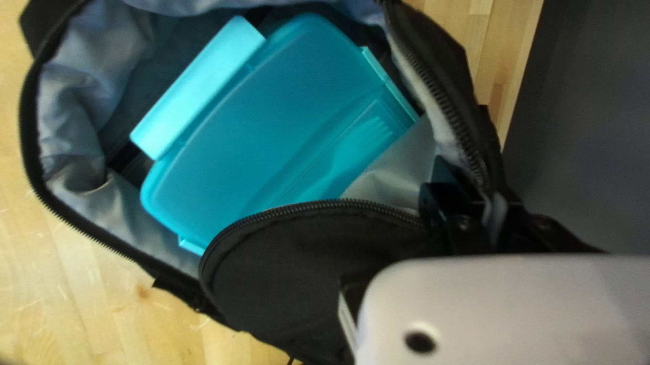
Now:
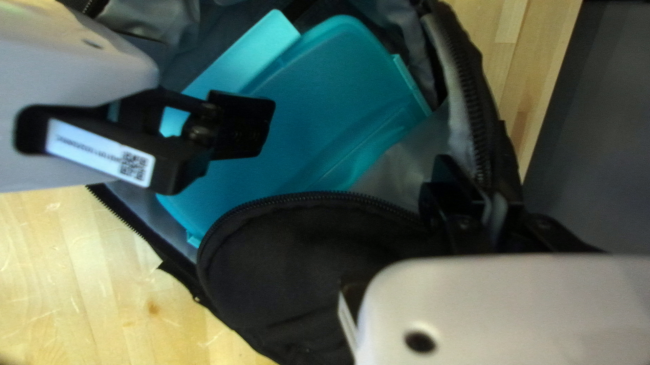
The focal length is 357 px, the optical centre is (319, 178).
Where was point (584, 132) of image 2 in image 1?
[557, 104]
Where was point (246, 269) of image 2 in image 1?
moved
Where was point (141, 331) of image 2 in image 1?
[132, 316]
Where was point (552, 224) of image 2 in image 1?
on the gripper
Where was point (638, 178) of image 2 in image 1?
[609, 145]
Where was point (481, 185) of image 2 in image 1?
on the gripper
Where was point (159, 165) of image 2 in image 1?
moved
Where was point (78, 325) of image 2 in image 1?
[67, 312]
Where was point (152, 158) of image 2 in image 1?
moved
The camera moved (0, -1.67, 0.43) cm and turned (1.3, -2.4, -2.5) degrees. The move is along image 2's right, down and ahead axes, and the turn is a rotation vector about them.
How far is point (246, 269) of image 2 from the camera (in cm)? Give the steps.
Match in image 1: it moved, so can't triangulate
Depth by eye ≈ 16.7 cm
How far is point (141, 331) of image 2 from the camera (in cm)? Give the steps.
Match in image 1: (132, 316)
Lens distortion: small
Without the rotation = (132, 316) rotated by (-1.3, 2.4, 2.5) degrees = (143, 314)
Shift in y = 314 − 331 = -17 px
Pixels from centre = 314 − 178 = 136 px
Depth = (focal length × move down − pixels from centre × move ahead) ÷ shift = (357 × (-1.67) − 136 × 0.43) ÷ (-17) = (-596.19 − 58.48) ÷ (-17) = -654.67 ÷ (-17) = 38.5 cm
